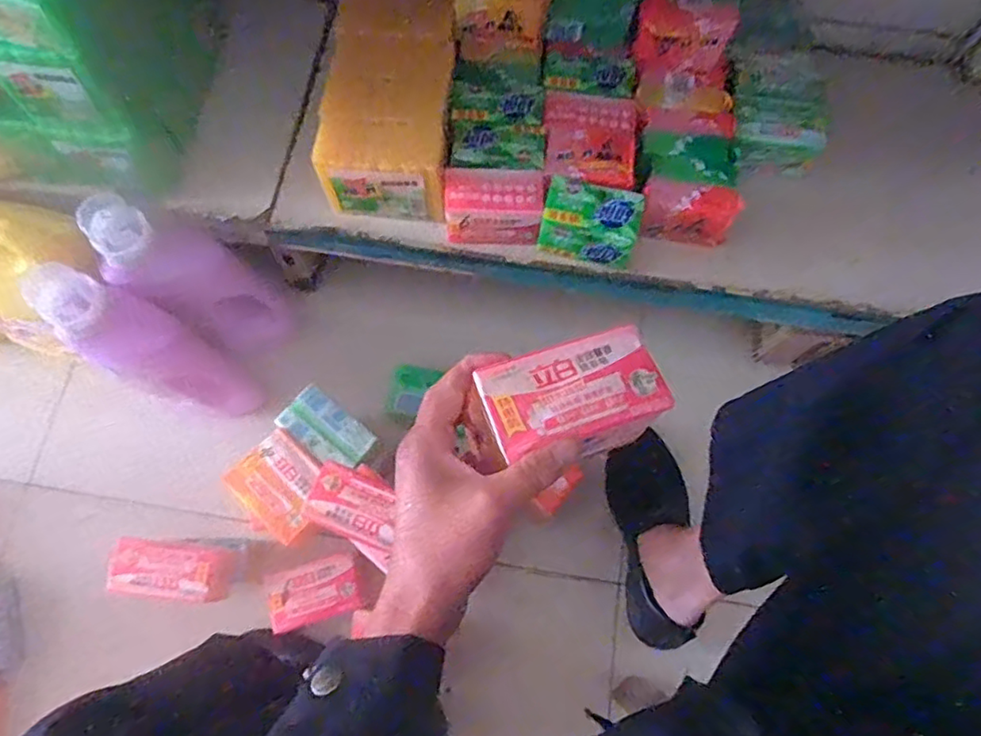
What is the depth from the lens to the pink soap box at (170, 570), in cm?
68.3
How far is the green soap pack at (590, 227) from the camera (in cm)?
71.0
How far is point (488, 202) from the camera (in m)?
0.679
